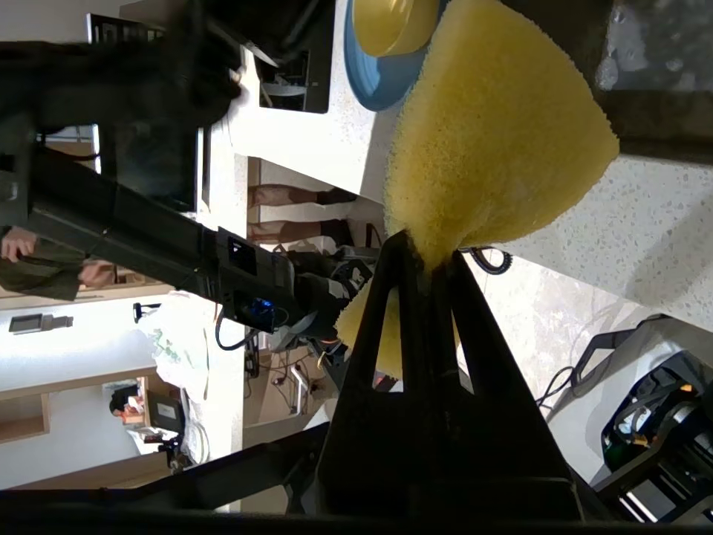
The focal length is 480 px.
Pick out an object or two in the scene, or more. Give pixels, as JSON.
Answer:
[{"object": "sponge", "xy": [492, 134]}]

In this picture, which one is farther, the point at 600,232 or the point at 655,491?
the point at 655,491

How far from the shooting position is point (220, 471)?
0.30m

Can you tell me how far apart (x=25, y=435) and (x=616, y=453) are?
5.44 meters

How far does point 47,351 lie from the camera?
3.19 metres

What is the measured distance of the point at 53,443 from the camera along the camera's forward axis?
4.77 metres

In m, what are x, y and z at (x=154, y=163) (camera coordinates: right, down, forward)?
(-0.555, -0.286, 1.325)

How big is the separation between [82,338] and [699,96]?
362.4 centimetres

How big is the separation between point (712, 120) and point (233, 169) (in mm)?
1039

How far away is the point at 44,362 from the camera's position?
319.2 cm

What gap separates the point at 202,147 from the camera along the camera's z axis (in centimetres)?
135.5

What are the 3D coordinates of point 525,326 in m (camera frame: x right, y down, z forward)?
(0.530, 0.185, 1.483)

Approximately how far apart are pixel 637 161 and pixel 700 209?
54 mm

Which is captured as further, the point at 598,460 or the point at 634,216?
the point at 598,460

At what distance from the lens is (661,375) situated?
35.87 inches

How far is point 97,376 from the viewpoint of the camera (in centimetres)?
337.9

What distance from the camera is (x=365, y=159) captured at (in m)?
0.65

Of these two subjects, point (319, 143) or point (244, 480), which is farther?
point (319, 143)
